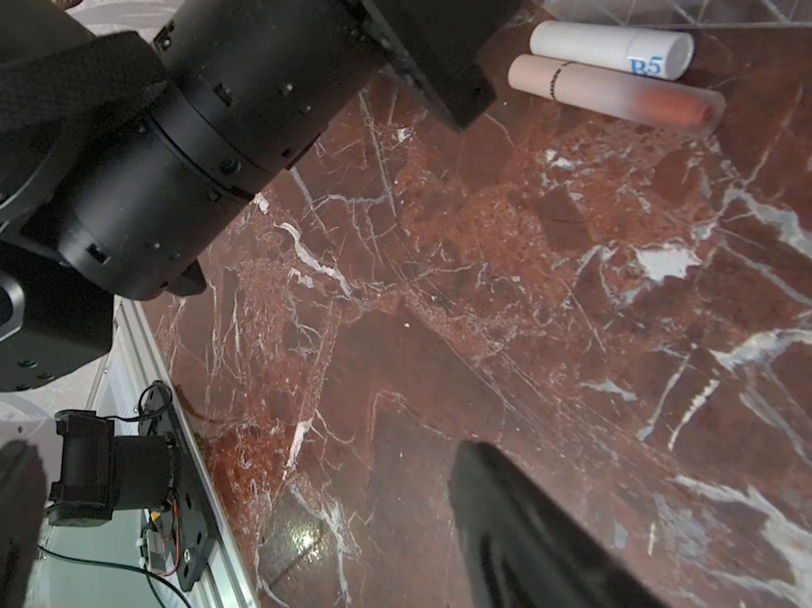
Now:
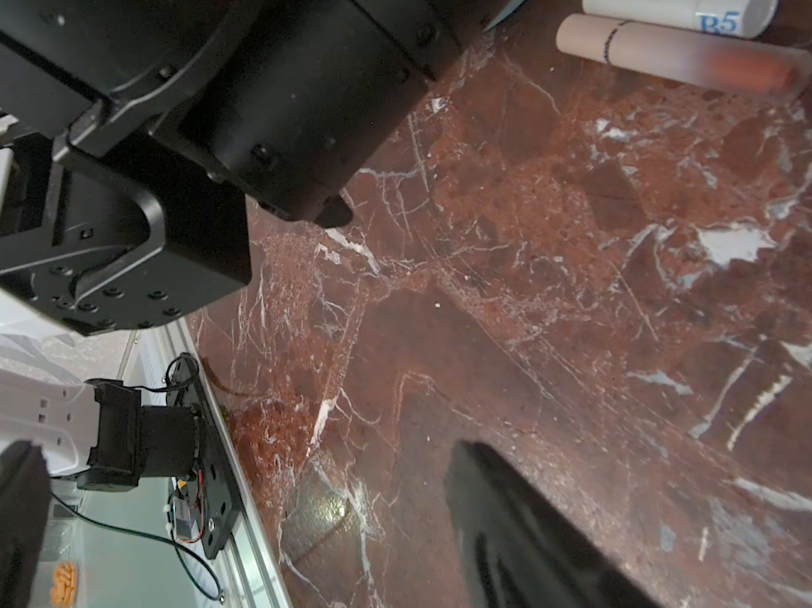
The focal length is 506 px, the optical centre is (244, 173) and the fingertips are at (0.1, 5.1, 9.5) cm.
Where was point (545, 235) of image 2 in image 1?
[504, 257]
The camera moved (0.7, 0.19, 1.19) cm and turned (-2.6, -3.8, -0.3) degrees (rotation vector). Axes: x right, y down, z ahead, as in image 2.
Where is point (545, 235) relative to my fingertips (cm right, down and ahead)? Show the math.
Match in image 1: (504, 257)
Lens distortion: small
Without the rotation = (504, 257) rotated by (2.6, 3.8, 0.3) degrees = (546, 238)
Parallax in y = 238 - 235 = 3 px, too small to triangulate
Estimated depth ≈ 25.7 cm
Right of the camera = (x - centre x) · depth / focal length = (545 - 244) · 25.7 / 506 = 15.3 cm
Down from the camera = (y - centre y) · depth / focal length = (235 - 173) · 25.7 / 506 = 3.1 cm
From the fingertips = (right, down, depth) - fingertips = (15.3, 3.1, 25.7) - (0.1, 5.1, 9.5) = (15.2, -2.0, 16.2) cm
Between the fingers? no
